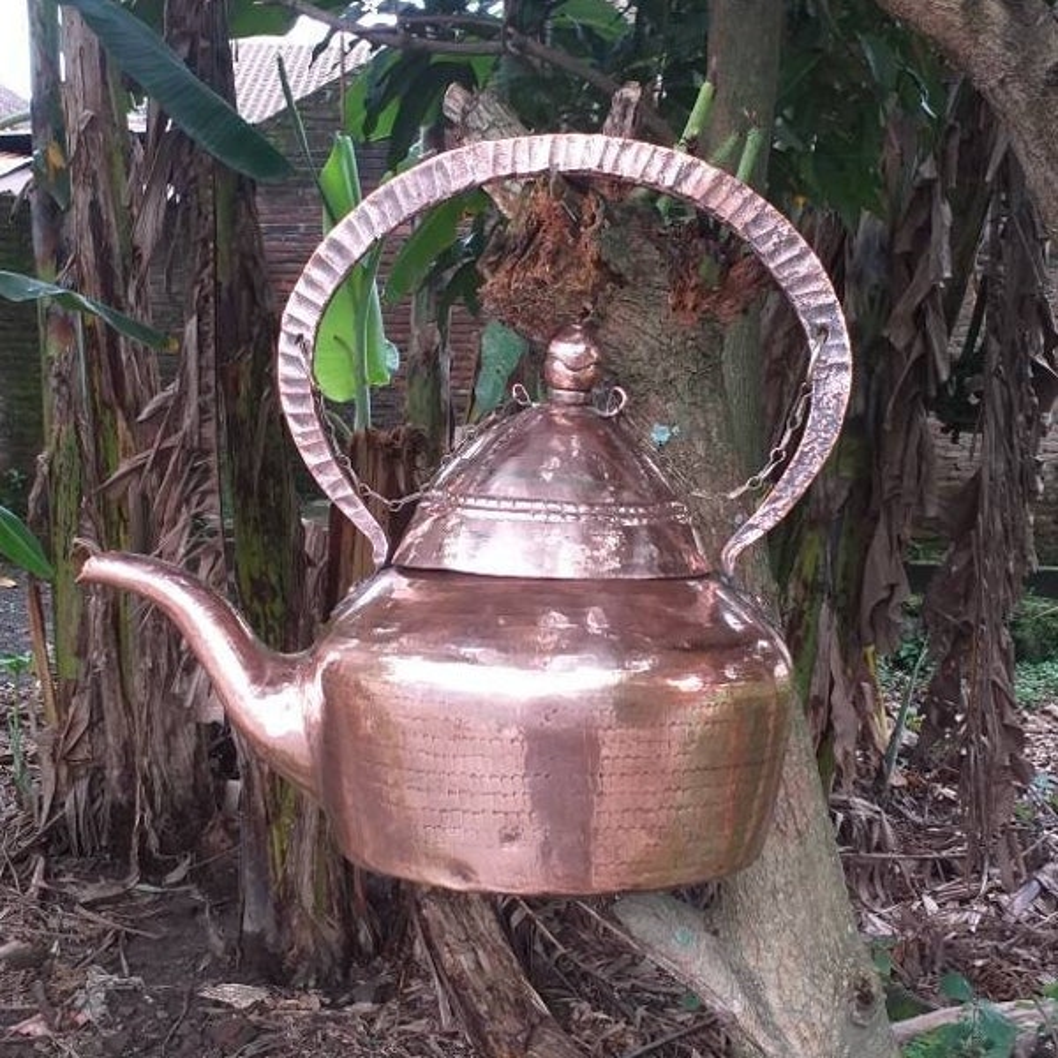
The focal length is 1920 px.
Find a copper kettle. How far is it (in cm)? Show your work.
Position in the image: (531, 605)
Edge pixels: (478, 886), (616, 140)
Size in pixels = √((616 - 478)² + (886 - 140)²) = 759 px
Physical size ≈ 43.7 cm
Distance from the camera = focal length · physical size / size in pixels = 1920 · 43.7 / 759 = 110.5 cm
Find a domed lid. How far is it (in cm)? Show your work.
Position in the image: (556, 494)
Edge pixels: (418, 508), (665, 484)
Size in pixels = √((665 - 418)² + (508 - 484)²) = 248 px
Physical size ≈ 14.8 cm
Distance from the camera = focal length · physical size / size in pixels = 1920 · 14.8 / 248 = 114.6 cm
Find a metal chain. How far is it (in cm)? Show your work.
Position in the image: (789, 427)
Edge pixels: (737, 498), (827, 332)
Size in pixels = √((827 - 737)² + (498 - 332)²) = 189 px
Physical size ≈ 11.8 cm
Distance from the camera = focal length · physical size / size in pixels = 1920 · 11.8 / 189 = 119.9 cm
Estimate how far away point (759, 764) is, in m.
1.123
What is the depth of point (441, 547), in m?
1.136
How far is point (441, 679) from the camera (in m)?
1.064
